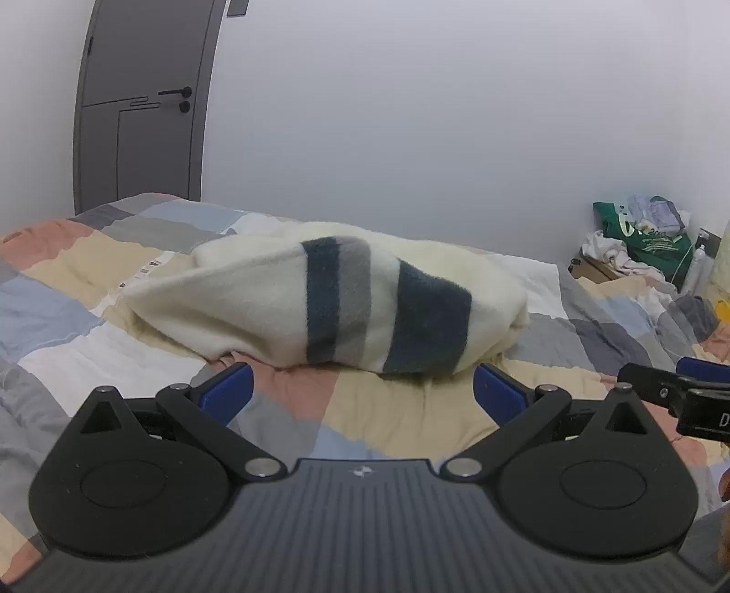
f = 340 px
[request] Work out how far the spot at 244,241 is from the camera's viewpoint. A rough figure will do.
[reply] about 419 millimeters
[request] Say the depth of the spot at 425,329. A rough figure will do.
[reply] about 384 millimeters
[request] Of the spot at 315,448 and the spot at 458,73, which lies nearer to the camera?
[reply] the spot at 315,448
[request] By what amount is the spot at 346,85 deeper than the spot at 180,434? A rough figure will do.
[reply] about 1027 millimeters
[request] Please give distance of the spot at 315,448 from the spot at 347,49. A rough figure will do.
[reply] about 1258 millimeters
[request] Tell me the distance from the viewpoint to the spot at 347,49. A rough figure will do.
[reply] about 1038 millimeters
